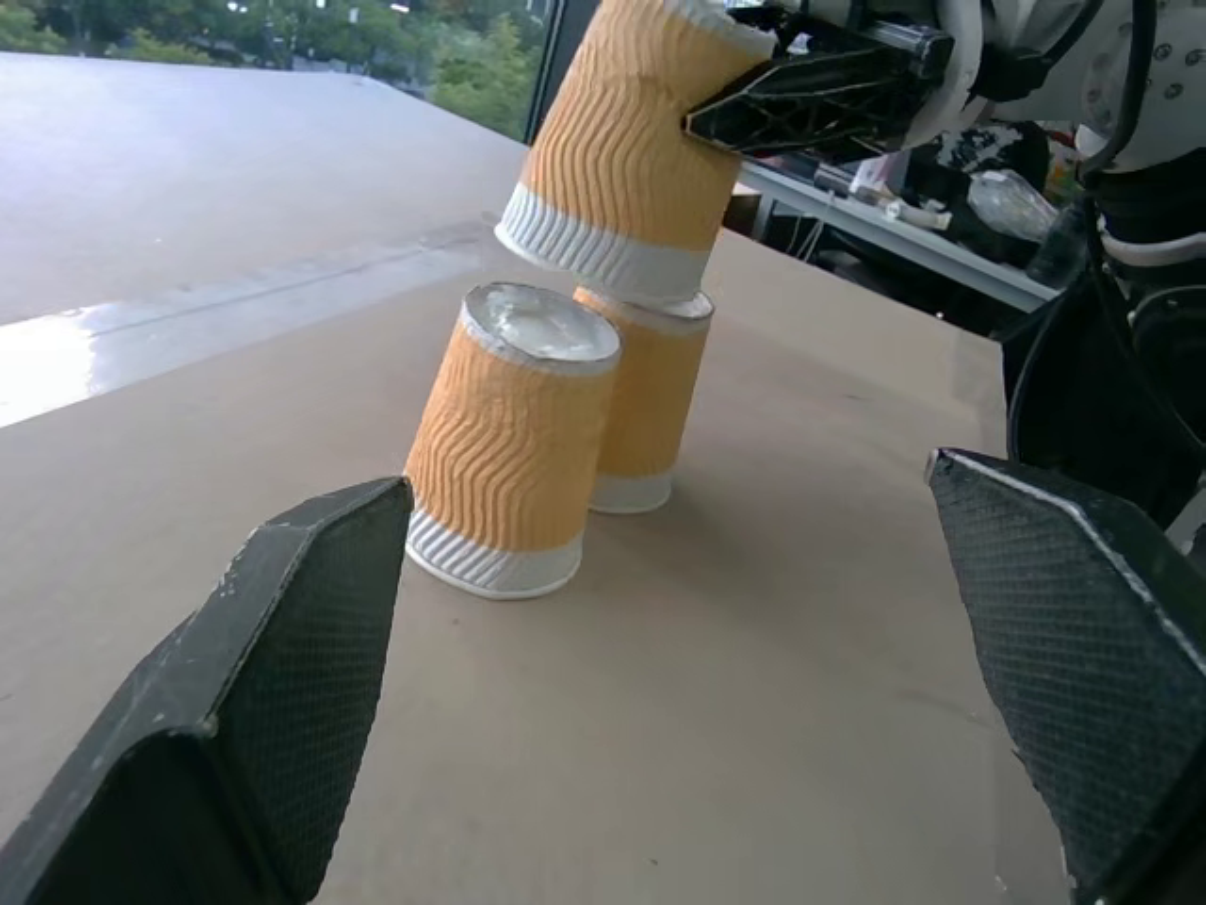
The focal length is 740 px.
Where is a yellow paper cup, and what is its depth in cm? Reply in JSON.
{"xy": [504, 453], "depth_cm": 22.7}
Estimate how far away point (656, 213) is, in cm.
24.7
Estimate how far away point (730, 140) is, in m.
0.241
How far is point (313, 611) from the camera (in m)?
0.071
